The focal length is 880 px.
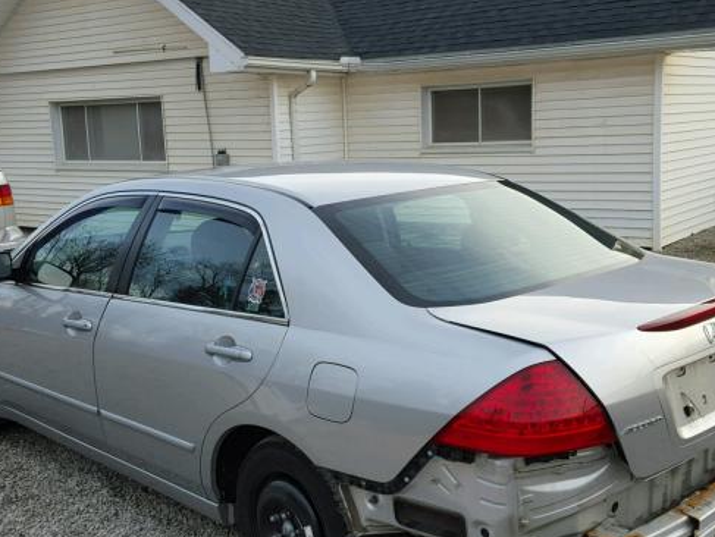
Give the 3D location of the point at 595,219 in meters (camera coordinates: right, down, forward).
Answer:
(2.89, -0.60, 10.79)

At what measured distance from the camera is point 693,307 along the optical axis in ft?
9.79

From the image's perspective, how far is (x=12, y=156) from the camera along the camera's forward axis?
47.9ft

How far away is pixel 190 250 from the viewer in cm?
365

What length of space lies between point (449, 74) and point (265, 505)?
8.98 m

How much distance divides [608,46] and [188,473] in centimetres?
785

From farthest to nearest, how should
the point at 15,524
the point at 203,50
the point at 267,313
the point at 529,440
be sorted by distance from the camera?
the point at 203,50 → the point at 15,524 → the point at 267,313 → the point at 529,440

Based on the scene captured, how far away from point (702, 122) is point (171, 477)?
9.92m

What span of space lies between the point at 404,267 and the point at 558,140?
323 inches

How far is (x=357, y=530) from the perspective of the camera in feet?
9.57

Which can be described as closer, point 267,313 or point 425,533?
point 425,533

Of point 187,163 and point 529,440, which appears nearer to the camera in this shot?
point 529,440

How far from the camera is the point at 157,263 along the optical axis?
3.77m

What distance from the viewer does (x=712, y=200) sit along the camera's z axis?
12215 millimetres

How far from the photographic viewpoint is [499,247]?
3.45m

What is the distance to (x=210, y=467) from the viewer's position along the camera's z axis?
341 cm

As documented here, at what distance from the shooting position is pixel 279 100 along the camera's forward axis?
1126cm

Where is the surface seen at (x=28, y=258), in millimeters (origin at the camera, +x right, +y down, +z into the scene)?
(-1692, -49, 4518)

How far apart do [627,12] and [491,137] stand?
2262 millimetres

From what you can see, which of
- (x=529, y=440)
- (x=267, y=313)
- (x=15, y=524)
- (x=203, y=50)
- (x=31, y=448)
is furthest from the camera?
(x=203, y=50)

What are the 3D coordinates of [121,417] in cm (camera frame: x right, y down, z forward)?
(-103, 65, 382)

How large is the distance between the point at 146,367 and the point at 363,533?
48.3 inches

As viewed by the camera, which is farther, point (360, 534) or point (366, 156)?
point (366, 156)
